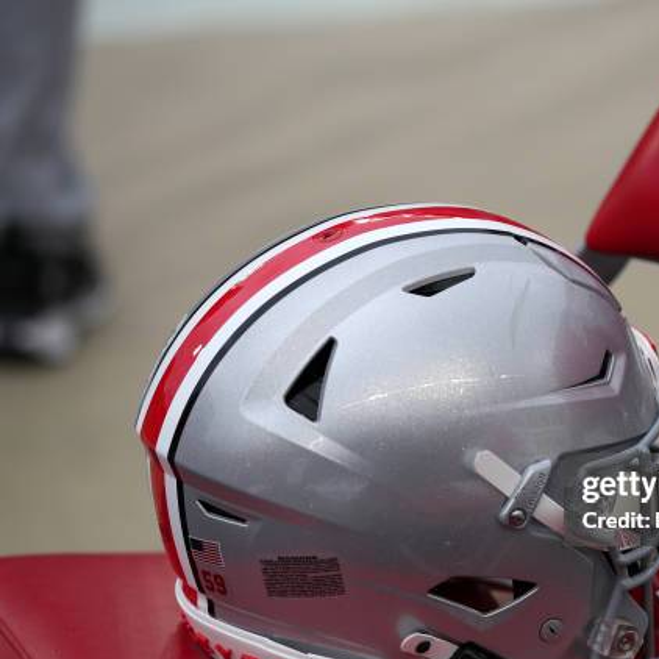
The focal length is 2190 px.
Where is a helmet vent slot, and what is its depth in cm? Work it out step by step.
Pixel: (481, 592)
Opposite edges: (428, 592), (533, 592)
Span in the image = 533 - 428 = 105 px
Physical span ≈ 5.9 cm
Depth = focal length · physical span / span in the image = 2190 · 5.9 / 105 = 123.1 cm
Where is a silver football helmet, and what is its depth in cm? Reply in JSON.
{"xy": [419, 463], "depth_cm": 110.7}
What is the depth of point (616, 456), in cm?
113.2
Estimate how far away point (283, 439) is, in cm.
111.1
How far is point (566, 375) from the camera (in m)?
1.131
